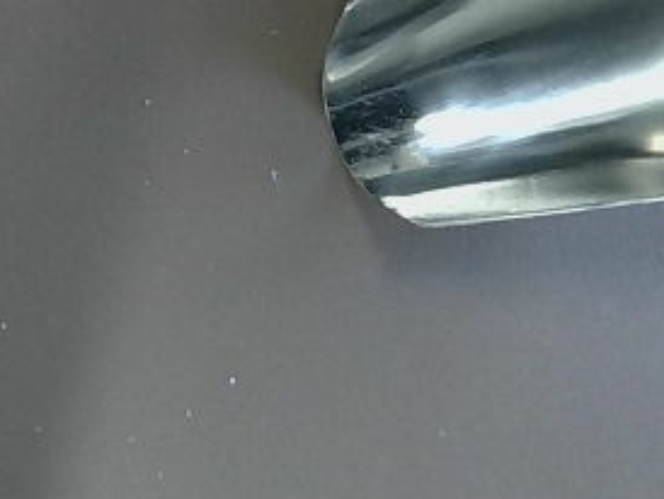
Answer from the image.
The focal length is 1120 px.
Q1. What's the camera depth reading for pixel x=643, y=85? Report lengths in millimetres.
A1. 314 mm

Q2. what depth is pixel x=241, y=282 at
Report lengths in millimetres.
A2. 333 mm

Q3. Checking: how far is pixel x=306, y=95 from my camera right now? Report lengths in millimetres.
A3. 333 mm

Q4. Pixel x=444, y=168 closer than 200 mm to the lens?
A4. no

Q5. I want to know how far pixel x=49, y=185 is from the camera. Report lengths in millimetres.
A5. 325 mm

Q6. distance camera pixel x=488, y=78
Report lengths in millimetres.
A6. 316 mm

Q7. Depth reading at pixel x=37, y=76? Report lengths in millimetres.
A7. 323 mm

